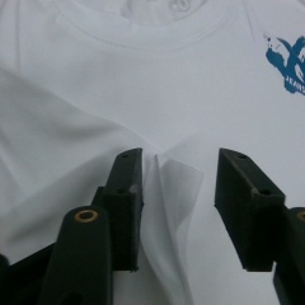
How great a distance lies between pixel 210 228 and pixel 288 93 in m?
0.123

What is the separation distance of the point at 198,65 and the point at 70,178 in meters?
0.107

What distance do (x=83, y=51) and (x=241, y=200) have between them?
0.344ft

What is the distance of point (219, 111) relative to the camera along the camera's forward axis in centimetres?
15.7

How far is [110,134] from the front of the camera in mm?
107

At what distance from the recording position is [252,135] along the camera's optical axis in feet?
0.530

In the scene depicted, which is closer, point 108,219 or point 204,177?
point 108,219

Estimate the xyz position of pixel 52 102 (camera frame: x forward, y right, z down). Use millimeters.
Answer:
(99, -36, -18)

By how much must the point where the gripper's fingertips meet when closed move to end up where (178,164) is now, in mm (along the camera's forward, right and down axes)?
(10, 0, -2)

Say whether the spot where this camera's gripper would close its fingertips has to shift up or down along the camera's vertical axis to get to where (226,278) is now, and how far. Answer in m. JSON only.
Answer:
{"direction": "down", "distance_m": 0.042}

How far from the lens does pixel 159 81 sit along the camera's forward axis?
0.486 feet

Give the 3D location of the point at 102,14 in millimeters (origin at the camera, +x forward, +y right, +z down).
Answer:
(148, -27, -74)

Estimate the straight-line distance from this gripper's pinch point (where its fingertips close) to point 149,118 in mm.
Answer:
37

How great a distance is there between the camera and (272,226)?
72 millimetres

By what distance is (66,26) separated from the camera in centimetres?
13.7

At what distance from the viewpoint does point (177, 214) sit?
0.108m

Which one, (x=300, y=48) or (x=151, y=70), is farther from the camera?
(x=300, y=48)

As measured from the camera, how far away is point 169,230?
102mm

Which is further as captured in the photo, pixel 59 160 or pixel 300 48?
pixel 300 48

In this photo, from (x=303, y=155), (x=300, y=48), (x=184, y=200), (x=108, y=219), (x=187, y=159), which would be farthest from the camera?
(x=300, y=48)

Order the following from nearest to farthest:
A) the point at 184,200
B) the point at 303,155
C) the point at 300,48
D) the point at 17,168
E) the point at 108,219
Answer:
the point at 108,219, the point at 17,168, the point at 184,200, the point at 303,155, the point at 300,48

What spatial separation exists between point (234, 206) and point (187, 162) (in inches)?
2.00

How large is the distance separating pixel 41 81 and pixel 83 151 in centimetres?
4.6

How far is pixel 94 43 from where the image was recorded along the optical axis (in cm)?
14.0

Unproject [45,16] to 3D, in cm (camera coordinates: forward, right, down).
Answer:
(13.5, -5.2, -6.7)

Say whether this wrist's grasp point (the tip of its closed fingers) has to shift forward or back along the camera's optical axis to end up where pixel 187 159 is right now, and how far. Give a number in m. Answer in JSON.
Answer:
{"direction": "forward", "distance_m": 0.024}

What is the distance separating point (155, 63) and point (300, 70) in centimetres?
11.8
